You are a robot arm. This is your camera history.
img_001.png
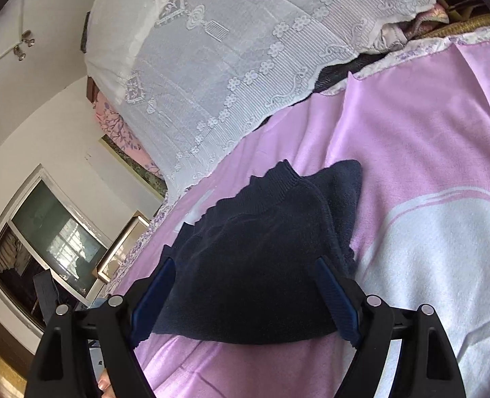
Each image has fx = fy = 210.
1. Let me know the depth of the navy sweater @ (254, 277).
Maybe 162 millimetres.
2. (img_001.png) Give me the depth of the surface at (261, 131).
The camera is 553 millimetres from the surface at (261, 131).
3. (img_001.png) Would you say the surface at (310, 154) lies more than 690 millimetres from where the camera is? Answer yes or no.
No
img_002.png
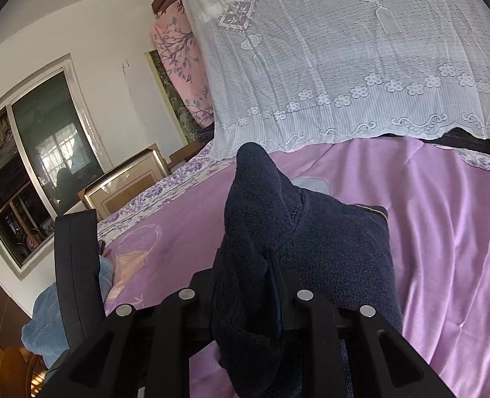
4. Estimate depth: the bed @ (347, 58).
424 millimetres or so.
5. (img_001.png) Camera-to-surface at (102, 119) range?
1317 millimetres from the camera.
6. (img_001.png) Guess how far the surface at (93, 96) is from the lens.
Maybe 1318 millimetres.
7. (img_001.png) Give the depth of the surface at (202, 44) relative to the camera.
510 millimetres.
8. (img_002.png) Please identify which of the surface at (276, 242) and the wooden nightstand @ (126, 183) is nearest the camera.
The surface at (276, 242) is closer to the camera.
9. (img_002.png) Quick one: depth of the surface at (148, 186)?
Roughly 1341 millimetres.
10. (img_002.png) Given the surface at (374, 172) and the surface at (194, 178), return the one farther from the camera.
It's the surface at (194, 178).
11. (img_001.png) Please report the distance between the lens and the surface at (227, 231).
231 millimetres.
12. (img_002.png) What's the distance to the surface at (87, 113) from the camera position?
Somewhere near 1014 millimetres.
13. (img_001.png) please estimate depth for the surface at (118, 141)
It's about 1412 millimetres away.
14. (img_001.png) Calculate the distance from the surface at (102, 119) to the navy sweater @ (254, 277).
I get 1799 millimetres.
